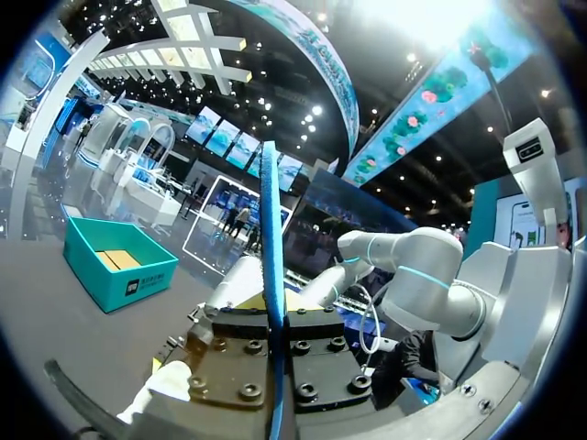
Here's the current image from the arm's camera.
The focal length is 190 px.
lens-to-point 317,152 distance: 21 ft.
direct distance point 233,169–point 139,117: 13 ft.
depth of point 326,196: 8 ft.
